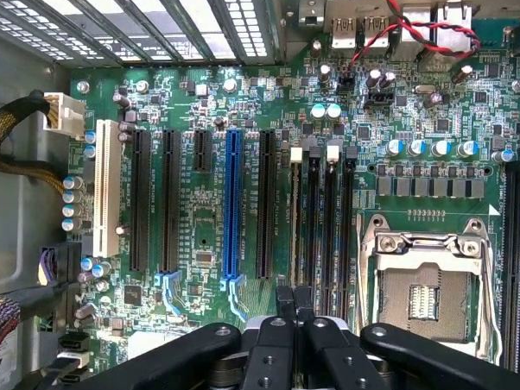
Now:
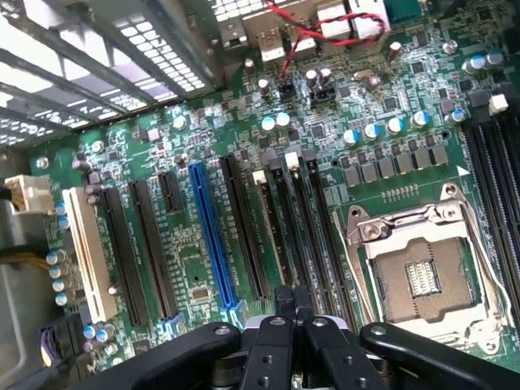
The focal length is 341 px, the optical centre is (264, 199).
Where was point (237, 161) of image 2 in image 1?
[276, 139]
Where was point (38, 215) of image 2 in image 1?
[66, 137]
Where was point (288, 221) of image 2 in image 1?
[310, 211]
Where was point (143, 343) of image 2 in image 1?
[135, 290]
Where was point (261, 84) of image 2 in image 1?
[323, 70]
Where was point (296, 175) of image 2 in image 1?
[331, 169]
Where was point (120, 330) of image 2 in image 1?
[116, 271]
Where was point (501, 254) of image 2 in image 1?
[507, 301]
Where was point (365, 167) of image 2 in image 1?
[400, 181]
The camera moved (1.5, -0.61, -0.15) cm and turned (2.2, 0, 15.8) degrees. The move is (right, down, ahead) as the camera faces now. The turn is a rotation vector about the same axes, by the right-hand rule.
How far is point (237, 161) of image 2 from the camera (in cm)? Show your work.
Match in image 1: (276, 139)
Lens distortion: small
Corrected for the turn = (276, 139) rotated by (-2.2, 0, -15.8) degrees = (261, 151)
Disparity in x = 261 − 237 = 24 px
Pixels from centre = 261 − 264 = -3 px
Depth = (focal length × move right − pixels from centre × move ahead) / disparity = (341 × 1.5 − (-3) × (-0.15)) / 24 = (511.5 − 0.45) / 24 = 511.05 / 24 = 21.3 cm
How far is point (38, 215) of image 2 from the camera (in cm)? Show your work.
Match in image 1: (66, 137)
Lens distortion: small
Corrected for the turn = (66, 137) rotated by (-2.2, 0, -15.8) degrees = (59, 206)
Disparity in x = 59 − 38 = 21 px
Pixels from centre = 59 − 264 = -205 px
Depth = (focal length × move right − pixels from centre × move ahead) / disparity = (341 × 1.5 − (-205) × (-0.15)) / 21 = (511.5 − 30.75) / 21 = 480.75 / 21 = 22.9 cm
